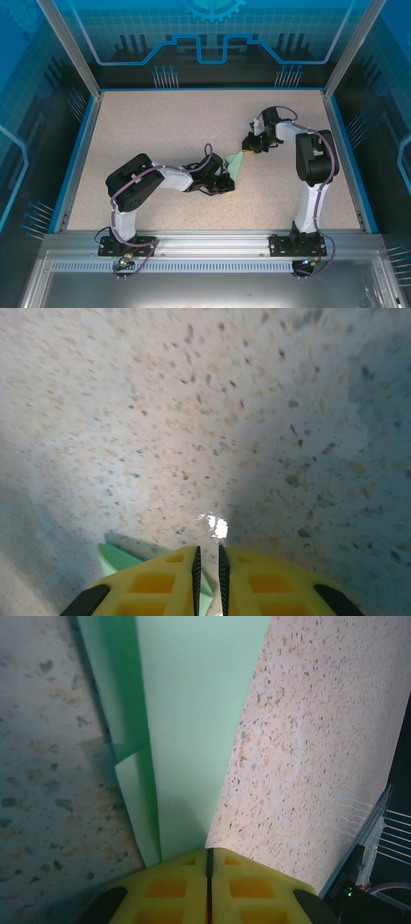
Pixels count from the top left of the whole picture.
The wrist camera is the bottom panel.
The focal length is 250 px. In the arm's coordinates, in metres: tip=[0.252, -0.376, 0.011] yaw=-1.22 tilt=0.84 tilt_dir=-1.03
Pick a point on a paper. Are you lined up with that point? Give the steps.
Paper: pixel (192, 712)
Spot straight below the gripper: (202, 857)
Offset right in the picture ≈ -0.008 m
Offset up in the picture ≈ 0.055 m
Picture right, in the arm's axes = (cos(yaw), sin(yaw)) = (cos(-1.22), sin(-1.22)) = (0.344, -0.939)
Picture up, in the arm's axes = (-sin(yaw), cos(yaw)) = (0.939, 0.344)
Move = offset right × picture right + offset up × picture up = -0.008 × (0.344, -0.939) + 0.055 × (0.939, 0.344) = (0.049, 0.026) m
Target = tip + move = (0.252, -0.376) + (0.049, 0.026) = (0.301, -0.350) m
Distance to move = √(0.049² + 0.026²) = 0.055 m
Lined up (within 0.02 m)? 0.055 ≥ 0.02, so no
